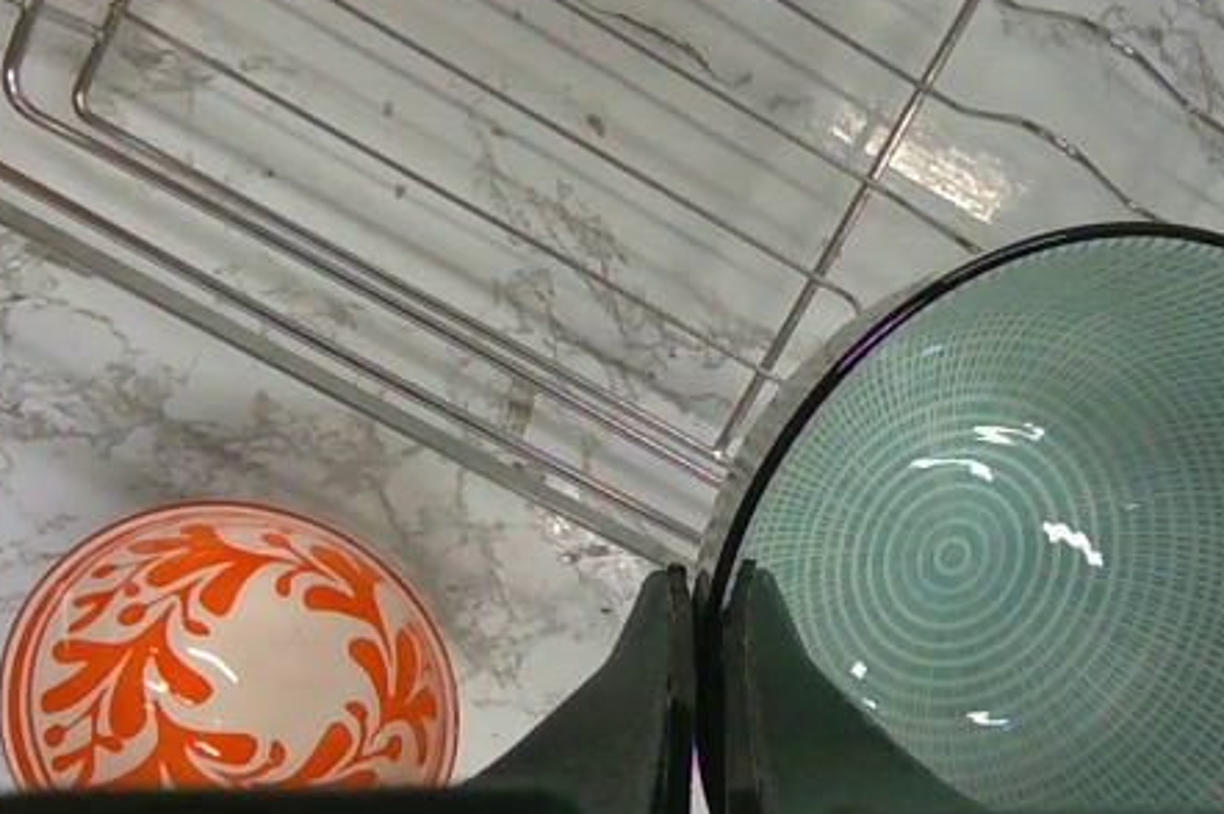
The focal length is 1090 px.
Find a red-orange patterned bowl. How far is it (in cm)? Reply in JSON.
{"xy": [209, 640], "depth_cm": 31.6}
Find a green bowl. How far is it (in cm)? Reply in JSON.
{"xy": [1084, 499], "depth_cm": 18.9}
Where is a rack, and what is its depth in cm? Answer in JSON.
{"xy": [524, 114], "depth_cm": 31.3}
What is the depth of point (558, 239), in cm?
32.0
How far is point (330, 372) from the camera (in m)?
0.321
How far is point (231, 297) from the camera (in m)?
0.315
